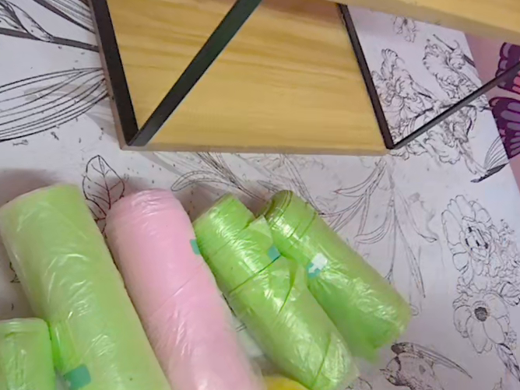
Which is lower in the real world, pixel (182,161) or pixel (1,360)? pixel (182,161)
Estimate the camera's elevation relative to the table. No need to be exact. 12 in
